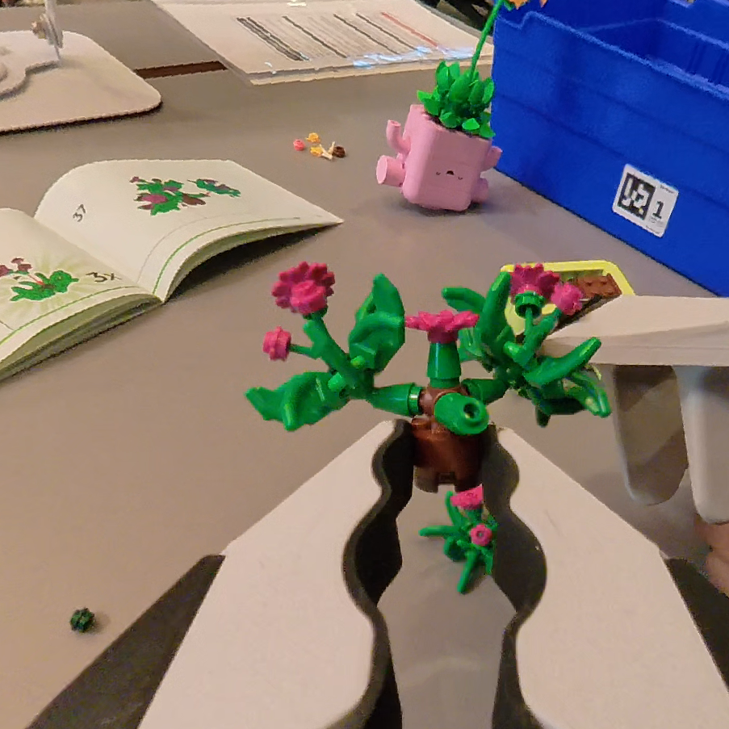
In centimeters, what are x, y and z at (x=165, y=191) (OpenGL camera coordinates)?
(-10.2, 8.6, -40.1)

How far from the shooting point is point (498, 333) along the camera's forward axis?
5.53 inches

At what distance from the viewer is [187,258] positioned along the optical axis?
354 mm

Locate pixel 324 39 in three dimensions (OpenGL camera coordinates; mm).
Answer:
(-25, 290, -695)

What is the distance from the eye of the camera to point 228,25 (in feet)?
2.284

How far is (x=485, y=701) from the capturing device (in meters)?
0.193

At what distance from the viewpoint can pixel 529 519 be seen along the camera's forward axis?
97 mm

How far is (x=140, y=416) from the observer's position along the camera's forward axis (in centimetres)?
29.2

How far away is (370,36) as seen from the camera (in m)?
0.718

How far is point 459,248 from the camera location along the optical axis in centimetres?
42.0

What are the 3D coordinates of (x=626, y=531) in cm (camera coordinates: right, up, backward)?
(4.0, -2.6, -9.1)

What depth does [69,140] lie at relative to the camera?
1.607ft

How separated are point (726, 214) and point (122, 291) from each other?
0.328m
